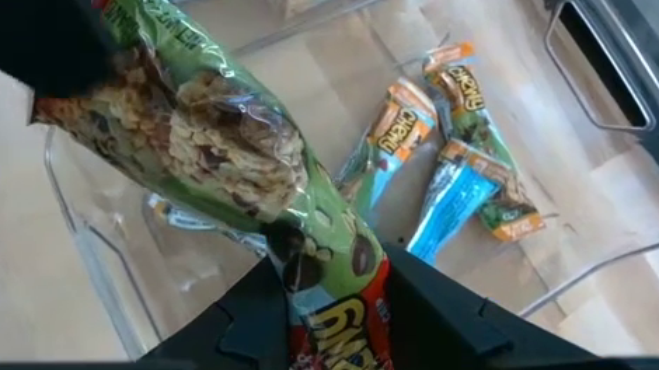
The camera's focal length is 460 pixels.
> Next, the distance between the surface at column 532, row 79 and the surface at column 365, row 261. I need it in millimetres. Reply in plain English.
The 3D distance between the surface at column 532, row 79 and the surface at column 365, row 261 comes to 301 mm.
> Next, the distance between the surface at column 30, row 323 and the surface at column 3, row 178. I need it in millimetres. Reply in plain English.
The 3D distance between the surface at column 30, row 323 and the surface at column 3, row 178 comes to 85 mm.
> Next, the distance between the surface at column 275, row 258 and the surface at column 147, row 32. I need it in millimetres. Reply in plain English.
The 3D distance between the surface at column 275, row 258 and the surface at column 147, row 32 comes to 46 mm.
> Who is nearer to the camera, the surface at column 3, row 178 or the surface at column 532, row 79? Reply in plain English.
Of the surface at column 3, row 178 and the surface at column 532, row 79, the camera is closer to the surface at column 3, row 178.
> depth of the surface at column 365, row 261
I need it in millimetres. Reply in plain English.
The surface at column 365, row 261 has a depth from the camera of 87 mm.
> Camera distance of the surface at column 147, row 32 (millimetres)? Reply in plain English.
The estimated depth of the surface at column 147, row 32 from the camera is 79 mm.
> Camera distance of the surface at column 275, row 258 (millimetres)? Reply in plain English.
The range from the camera to the surface at column 275, row 258 is 81 mm.
> So how far away from us is the surface at column 30, row 323 in this picture (millimetres)? Reply in plain English.
The distance between the lens and the surface at column 30, row 323 is 240 mm.
